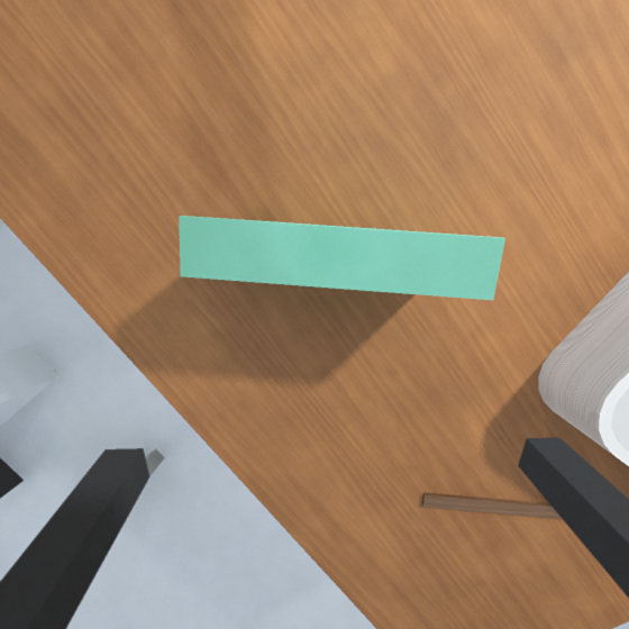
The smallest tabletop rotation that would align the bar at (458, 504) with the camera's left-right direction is 3°.
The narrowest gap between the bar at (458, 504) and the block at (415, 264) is 0.20 meters.
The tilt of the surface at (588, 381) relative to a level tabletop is 90°.
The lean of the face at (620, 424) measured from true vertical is 90°.
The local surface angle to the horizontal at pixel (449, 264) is 0°.
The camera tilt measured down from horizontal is 78°.
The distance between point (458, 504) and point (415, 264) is 0.26 meters.
